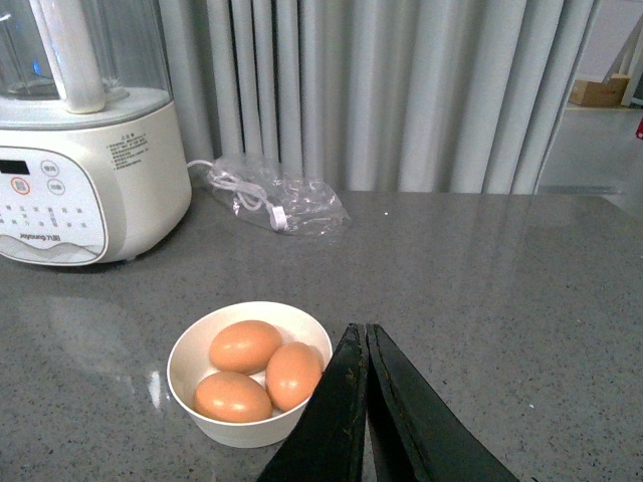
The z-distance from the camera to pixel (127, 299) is 41.6 cm.
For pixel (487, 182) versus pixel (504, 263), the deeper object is pixel (487, 182).
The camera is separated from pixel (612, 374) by 33.7 cm.
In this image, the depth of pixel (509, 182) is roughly 66.8 cm.
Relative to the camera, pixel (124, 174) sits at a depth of 41.3 cm.
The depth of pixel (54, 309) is 40.2 cm.
